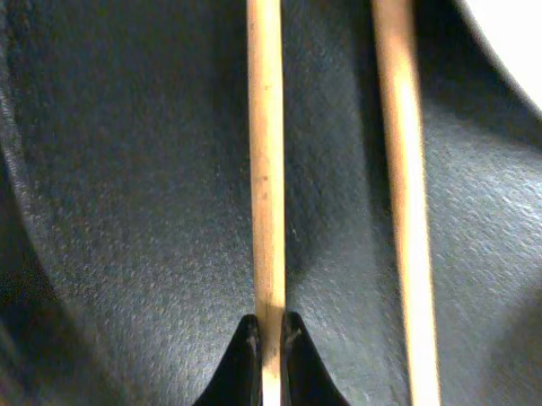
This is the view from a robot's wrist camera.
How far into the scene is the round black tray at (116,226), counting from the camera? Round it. 0.10 metres
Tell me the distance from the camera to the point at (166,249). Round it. 0.11 metres
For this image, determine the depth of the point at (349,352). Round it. 0.11 metres
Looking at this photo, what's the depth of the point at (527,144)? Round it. 0.09 metres
